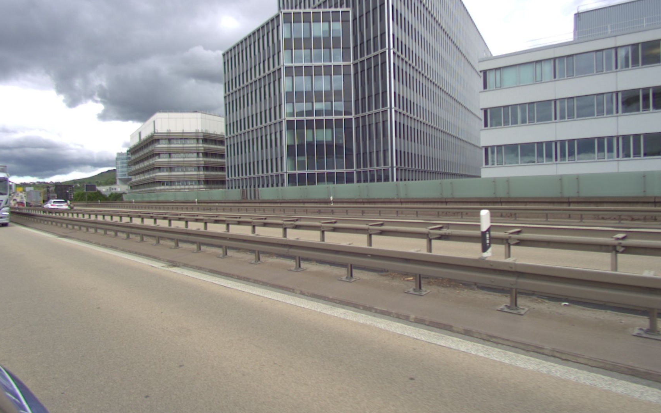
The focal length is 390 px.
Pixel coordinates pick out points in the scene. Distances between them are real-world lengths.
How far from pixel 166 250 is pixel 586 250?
32.8 ft

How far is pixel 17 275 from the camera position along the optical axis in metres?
8.09

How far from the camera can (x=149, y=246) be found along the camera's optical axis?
12.1 metres

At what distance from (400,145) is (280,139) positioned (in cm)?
1966

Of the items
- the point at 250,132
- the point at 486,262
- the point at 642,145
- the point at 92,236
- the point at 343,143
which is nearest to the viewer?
the point at 486,262

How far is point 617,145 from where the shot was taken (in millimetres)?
33297

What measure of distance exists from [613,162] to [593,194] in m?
20.6

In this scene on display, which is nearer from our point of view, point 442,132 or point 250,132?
point 250,132

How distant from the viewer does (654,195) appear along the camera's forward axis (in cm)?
1591

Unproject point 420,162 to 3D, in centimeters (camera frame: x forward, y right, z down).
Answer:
(6680, 1533, -738)

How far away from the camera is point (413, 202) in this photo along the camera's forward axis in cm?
2338

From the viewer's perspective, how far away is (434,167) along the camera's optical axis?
242 feet

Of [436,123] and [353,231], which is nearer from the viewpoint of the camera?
[353,231]

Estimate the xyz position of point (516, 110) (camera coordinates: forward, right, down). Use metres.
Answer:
(36.85, 17.60, -8.80)

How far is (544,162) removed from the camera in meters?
36.1

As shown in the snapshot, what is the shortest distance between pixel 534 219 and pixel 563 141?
20566mm

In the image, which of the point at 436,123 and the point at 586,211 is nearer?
the point at 586,211

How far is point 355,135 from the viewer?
205 feet

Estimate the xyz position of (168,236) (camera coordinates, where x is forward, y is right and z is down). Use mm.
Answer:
(10593, -4429, 787)

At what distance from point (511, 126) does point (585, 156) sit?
10025 mm

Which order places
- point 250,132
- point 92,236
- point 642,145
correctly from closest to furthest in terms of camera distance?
point 92,236 < point 642,145 < point 250,132

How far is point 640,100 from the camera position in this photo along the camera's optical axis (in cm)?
3225

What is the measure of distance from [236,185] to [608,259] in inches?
2877
